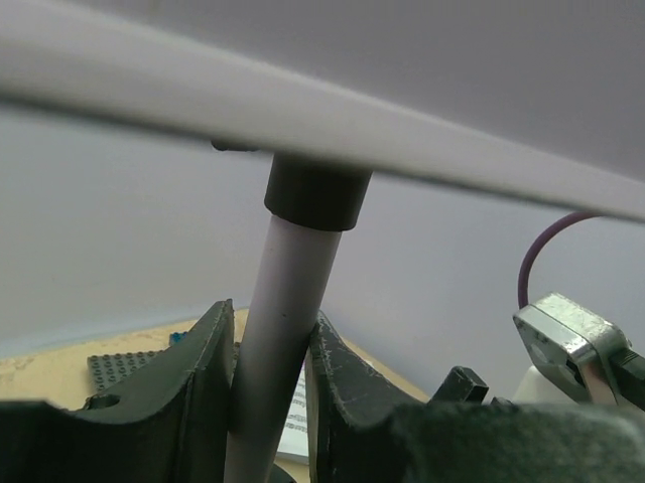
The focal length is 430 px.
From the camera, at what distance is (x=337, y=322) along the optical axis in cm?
93.8

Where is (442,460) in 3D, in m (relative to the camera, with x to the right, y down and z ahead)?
(0.009, 0.016, 0.032)

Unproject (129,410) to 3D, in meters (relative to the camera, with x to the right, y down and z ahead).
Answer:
(-0.030, 0.026, 0.065)

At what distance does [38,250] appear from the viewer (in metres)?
0.565

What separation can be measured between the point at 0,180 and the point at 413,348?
2.313 feet

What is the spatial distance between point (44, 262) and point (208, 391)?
0.609 meters

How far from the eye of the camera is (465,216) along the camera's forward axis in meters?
0.735

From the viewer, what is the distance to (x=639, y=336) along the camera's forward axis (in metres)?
0.595

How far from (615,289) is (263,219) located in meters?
0.582

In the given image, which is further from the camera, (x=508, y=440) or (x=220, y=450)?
(x=220, y=450)

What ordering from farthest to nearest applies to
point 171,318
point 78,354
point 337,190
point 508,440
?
point 171,318 > point 78,354 > point 337,190 > point 508,440

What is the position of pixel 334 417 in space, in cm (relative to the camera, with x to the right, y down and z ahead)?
(0.2, 2.5, 6.2)

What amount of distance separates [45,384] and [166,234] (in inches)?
11.13

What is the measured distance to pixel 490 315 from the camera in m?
0.721

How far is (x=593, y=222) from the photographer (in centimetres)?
61.7

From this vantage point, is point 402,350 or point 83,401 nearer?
point 83,401

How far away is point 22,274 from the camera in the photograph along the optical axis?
22.07 inches

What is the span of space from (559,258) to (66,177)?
0.703m

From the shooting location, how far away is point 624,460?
3.3cm

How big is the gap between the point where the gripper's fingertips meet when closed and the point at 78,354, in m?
0.581

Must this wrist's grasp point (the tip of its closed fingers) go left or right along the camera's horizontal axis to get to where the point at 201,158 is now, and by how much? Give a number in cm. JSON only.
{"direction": "left", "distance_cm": 18.2}

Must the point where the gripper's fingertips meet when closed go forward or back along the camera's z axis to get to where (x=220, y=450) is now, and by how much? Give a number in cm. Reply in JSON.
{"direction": "back", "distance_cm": 4.2}

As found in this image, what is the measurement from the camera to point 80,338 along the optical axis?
63.9 cm

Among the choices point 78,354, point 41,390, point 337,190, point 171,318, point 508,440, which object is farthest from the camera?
point 171,318

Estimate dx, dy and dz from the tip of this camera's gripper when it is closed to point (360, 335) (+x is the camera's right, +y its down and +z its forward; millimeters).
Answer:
(94, 169, 752)

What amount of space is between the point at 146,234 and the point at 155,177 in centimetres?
9.6

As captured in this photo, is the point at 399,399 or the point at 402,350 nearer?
the point at 399,399
